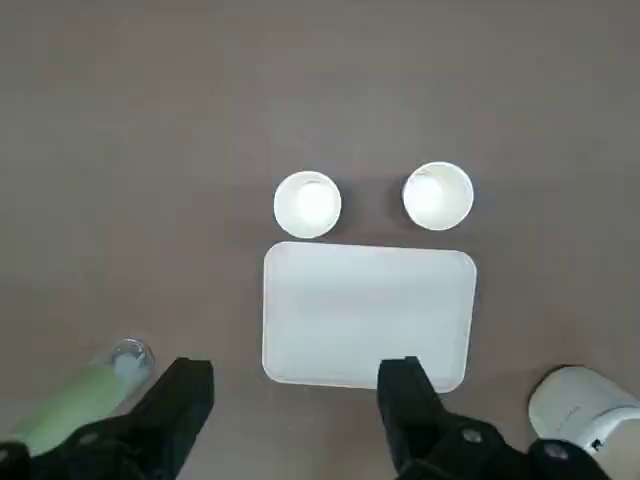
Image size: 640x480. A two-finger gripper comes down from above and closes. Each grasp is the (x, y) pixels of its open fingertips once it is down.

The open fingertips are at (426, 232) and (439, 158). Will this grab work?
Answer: Yes

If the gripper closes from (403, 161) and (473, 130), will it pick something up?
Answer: No

